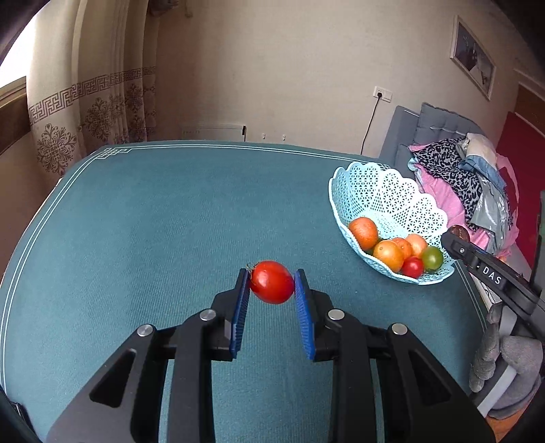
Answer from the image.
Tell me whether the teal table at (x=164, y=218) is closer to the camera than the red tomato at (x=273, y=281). no
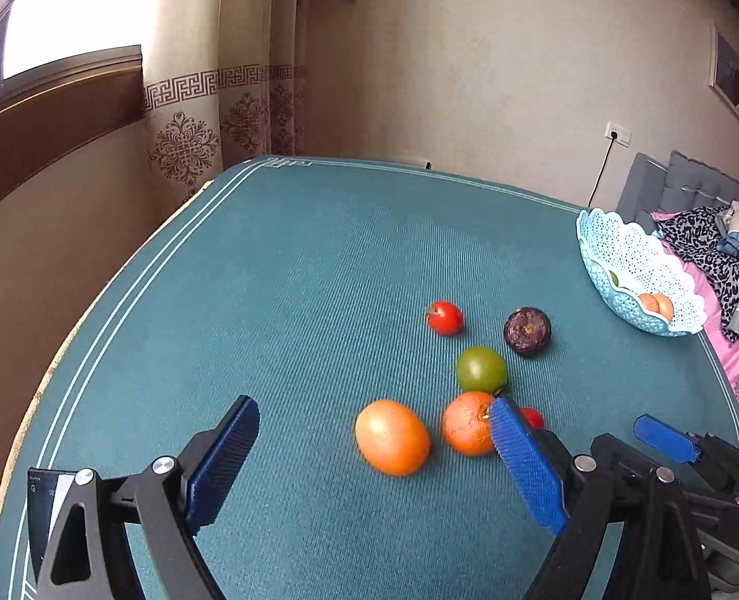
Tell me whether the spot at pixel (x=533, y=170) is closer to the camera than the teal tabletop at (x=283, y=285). no
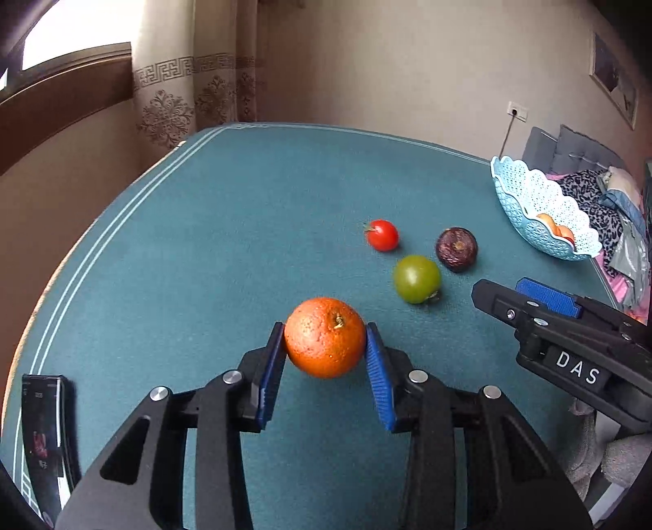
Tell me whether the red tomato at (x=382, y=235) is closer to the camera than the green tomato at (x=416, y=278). no
